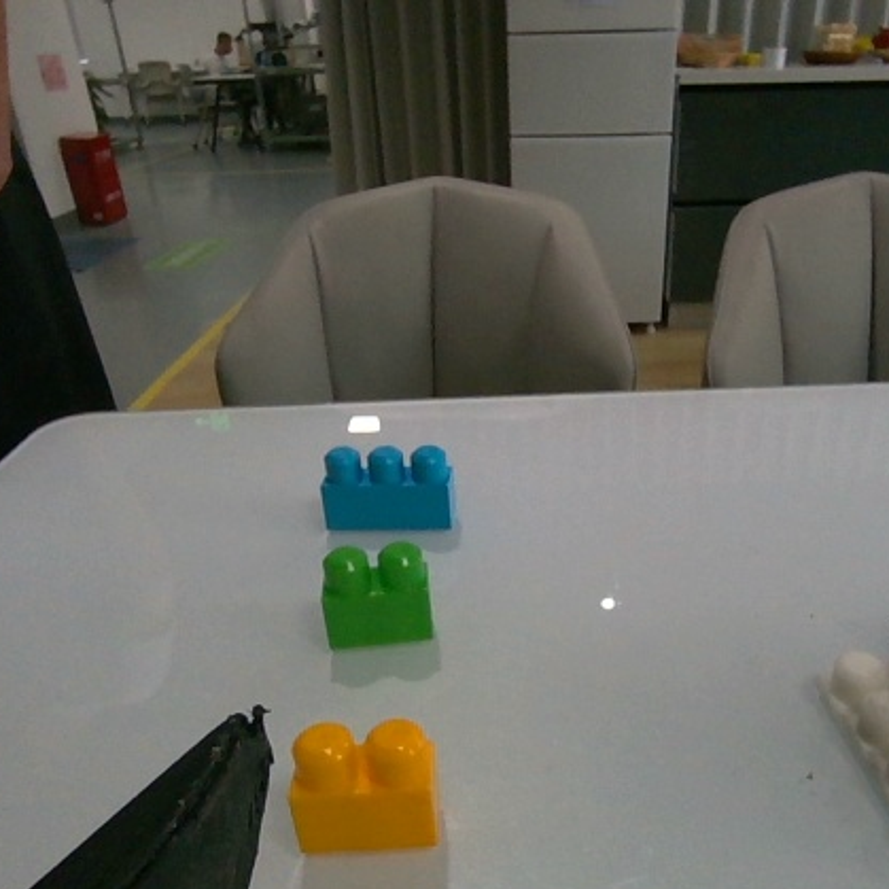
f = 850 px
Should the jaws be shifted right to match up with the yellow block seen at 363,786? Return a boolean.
false
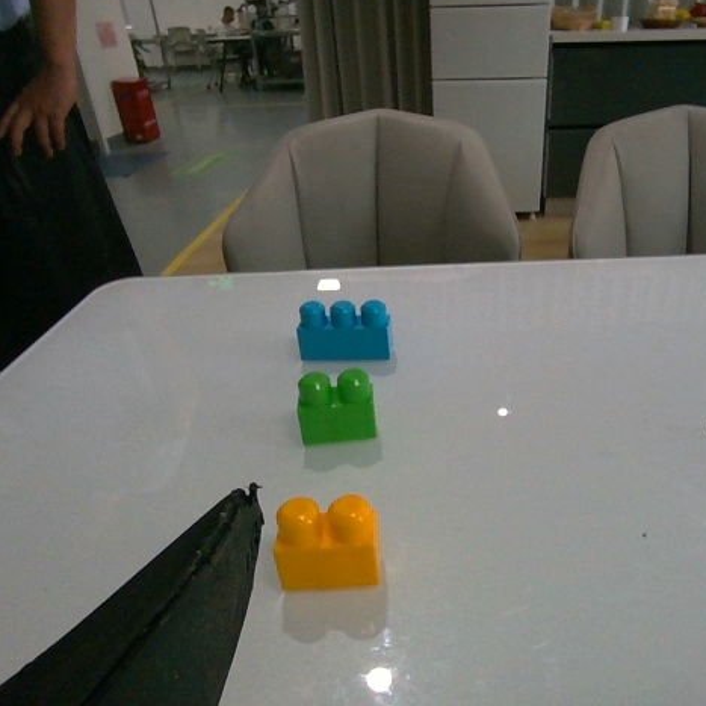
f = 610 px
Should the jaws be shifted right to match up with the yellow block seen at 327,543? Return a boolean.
false
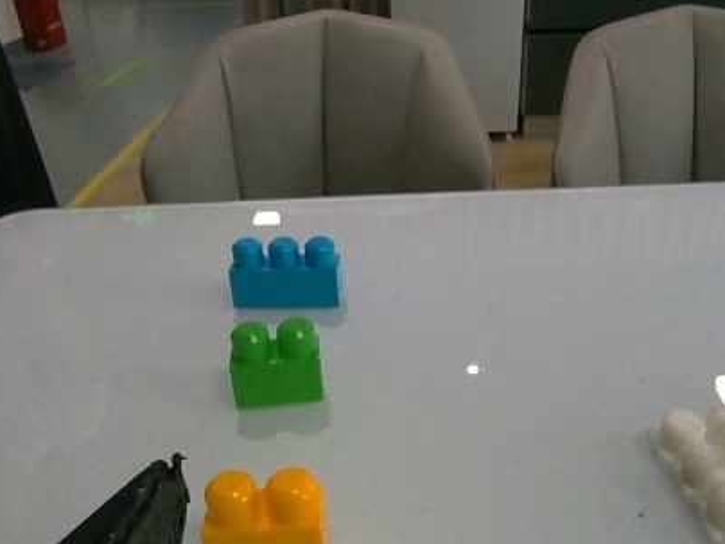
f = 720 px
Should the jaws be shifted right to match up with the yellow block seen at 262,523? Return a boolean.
false
